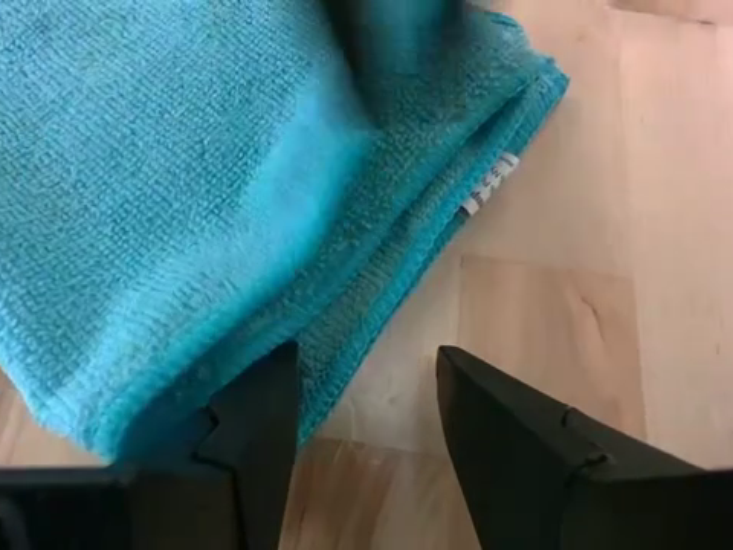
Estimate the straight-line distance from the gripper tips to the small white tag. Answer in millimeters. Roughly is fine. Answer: From the end effector fingertips to the small white tag it is 61 mm.
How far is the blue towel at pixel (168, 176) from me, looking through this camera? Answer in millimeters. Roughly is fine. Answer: The distance from the camera to the blue towel is 110 mm.
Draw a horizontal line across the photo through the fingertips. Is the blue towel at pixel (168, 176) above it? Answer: Yes.
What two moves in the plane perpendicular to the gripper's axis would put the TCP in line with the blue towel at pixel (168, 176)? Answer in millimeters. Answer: The in-plane displacement from the gripper axis to the blue towel at pixel (168, 176) amounts to 45 mm left and 39 mm up.
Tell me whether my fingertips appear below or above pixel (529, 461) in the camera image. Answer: The fingertips appear above pixel (529, 461) in the camera image.
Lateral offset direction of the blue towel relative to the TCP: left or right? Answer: With the gripper as reference, the blue towel sits to the left.
